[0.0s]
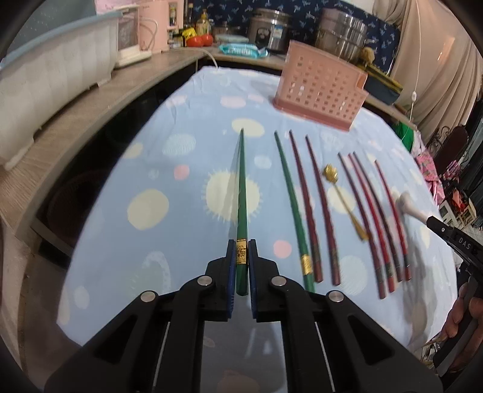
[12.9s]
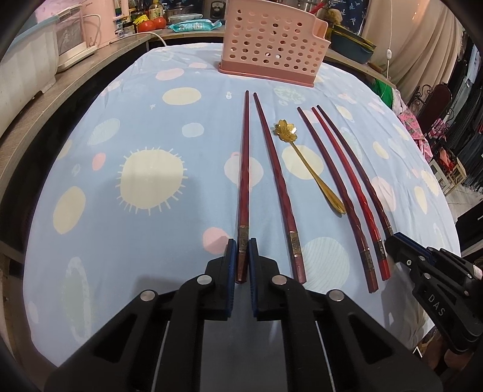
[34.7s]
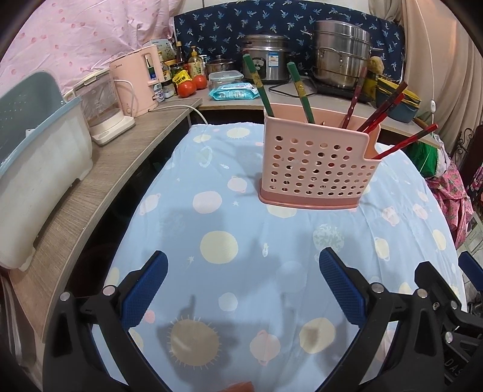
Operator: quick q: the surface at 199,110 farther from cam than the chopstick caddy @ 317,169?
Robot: Yes
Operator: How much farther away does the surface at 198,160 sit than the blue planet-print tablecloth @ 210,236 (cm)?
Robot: 11.9
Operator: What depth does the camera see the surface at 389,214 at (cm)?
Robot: 26.6
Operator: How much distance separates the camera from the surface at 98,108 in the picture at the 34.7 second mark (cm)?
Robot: 37.9
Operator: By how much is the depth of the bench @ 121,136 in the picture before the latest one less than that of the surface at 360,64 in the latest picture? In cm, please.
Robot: 35.3
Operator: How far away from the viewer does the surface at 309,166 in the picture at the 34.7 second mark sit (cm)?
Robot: 23.7
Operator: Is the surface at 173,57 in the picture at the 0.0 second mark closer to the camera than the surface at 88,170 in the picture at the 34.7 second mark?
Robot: No
